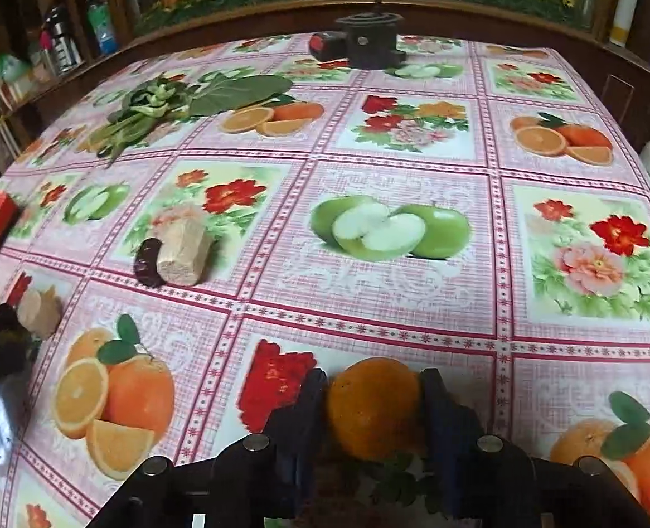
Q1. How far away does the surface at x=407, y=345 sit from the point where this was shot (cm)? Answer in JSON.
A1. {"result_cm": 14}

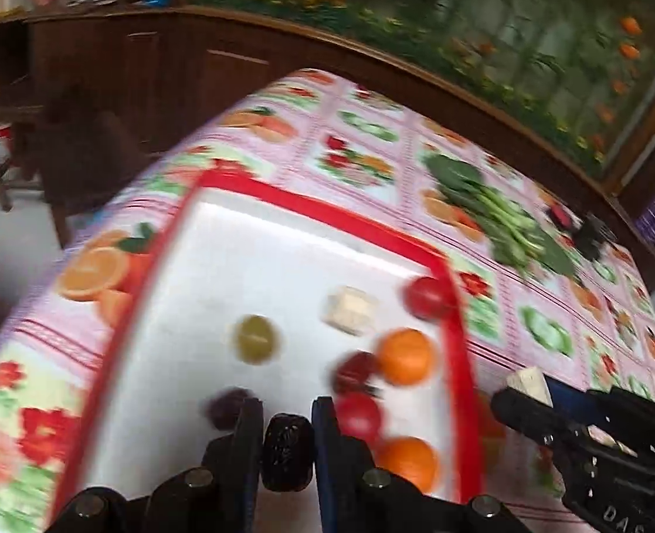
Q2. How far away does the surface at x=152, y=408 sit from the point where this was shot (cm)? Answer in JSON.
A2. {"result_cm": 15}

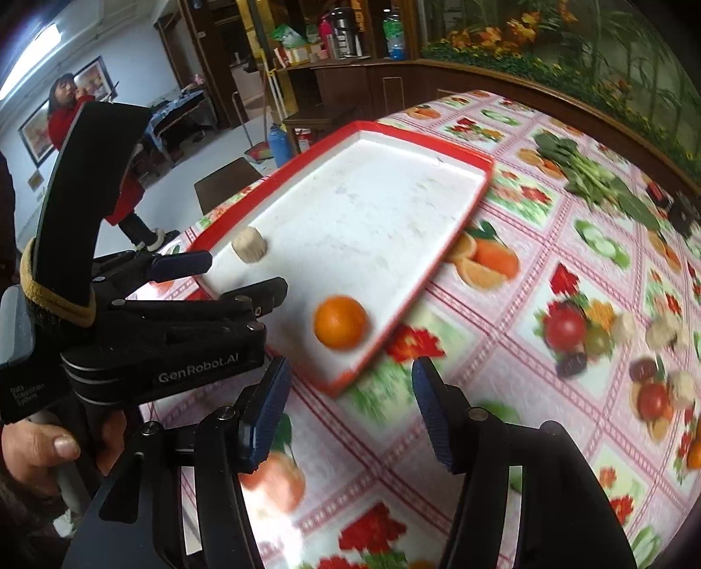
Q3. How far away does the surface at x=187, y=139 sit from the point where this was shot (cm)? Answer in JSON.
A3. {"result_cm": 282}

